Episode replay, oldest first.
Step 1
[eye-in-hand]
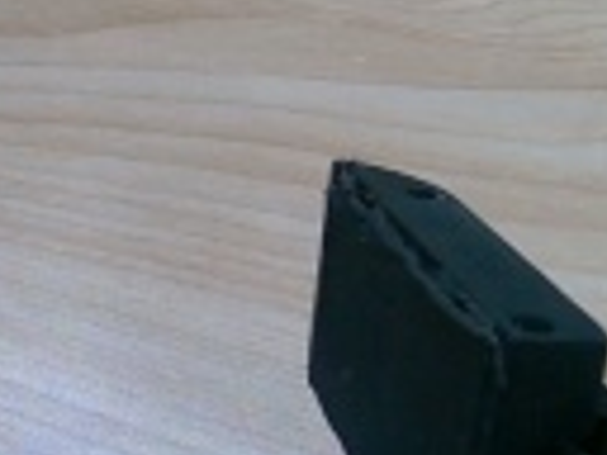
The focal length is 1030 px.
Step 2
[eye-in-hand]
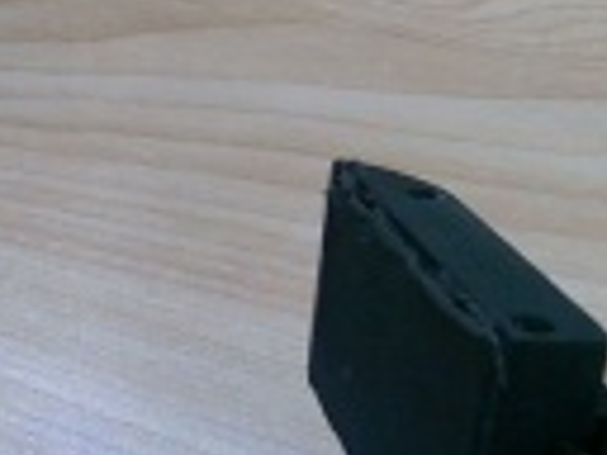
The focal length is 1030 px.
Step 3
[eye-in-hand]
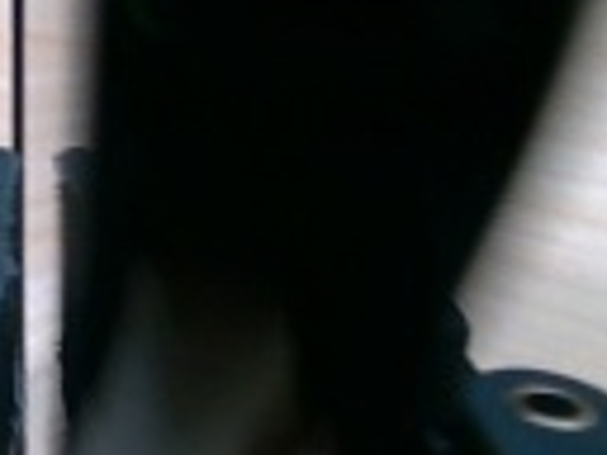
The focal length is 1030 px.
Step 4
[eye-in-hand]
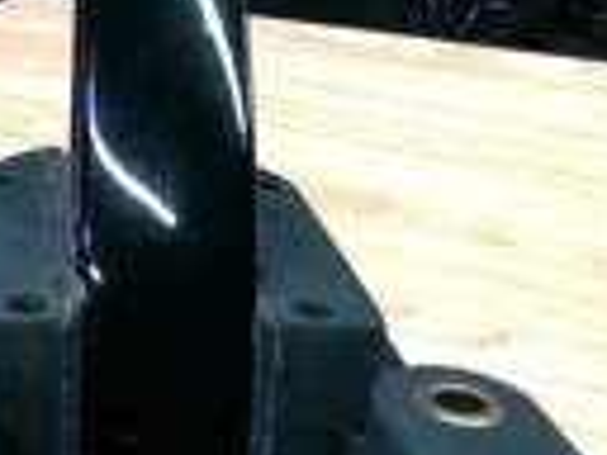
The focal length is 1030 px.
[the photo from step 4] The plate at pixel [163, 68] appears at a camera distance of 0.080m.
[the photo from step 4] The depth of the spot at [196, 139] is 0.080m.
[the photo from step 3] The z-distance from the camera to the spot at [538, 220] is 0.301m.
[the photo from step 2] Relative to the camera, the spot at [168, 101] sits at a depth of 0.217m.
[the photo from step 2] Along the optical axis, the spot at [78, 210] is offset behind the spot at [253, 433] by 0.031m.
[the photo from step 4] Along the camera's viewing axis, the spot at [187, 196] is 0.079m out.
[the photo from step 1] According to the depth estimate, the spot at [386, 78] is 0.225m from the camera.
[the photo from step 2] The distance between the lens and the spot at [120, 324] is 0.173m.
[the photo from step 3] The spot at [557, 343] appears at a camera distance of 0.262m.
